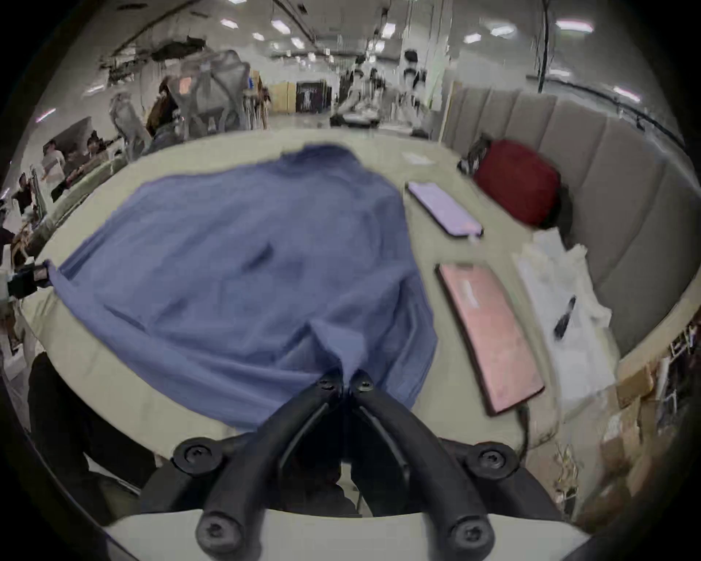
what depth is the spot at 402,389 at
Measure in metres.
About 0.115 metres
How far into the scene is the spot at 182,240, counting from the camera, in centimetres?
About 20.3 centimetres
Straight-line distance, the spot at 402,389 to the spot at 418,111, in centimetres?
About 319.3 centimetres
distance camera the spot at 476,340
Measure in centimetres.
About 14.9 centimetres
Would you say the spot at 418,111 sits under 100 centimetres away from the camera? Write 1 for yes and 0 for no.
0
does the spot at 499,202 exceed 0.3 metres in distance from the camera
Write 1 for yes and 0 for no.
1
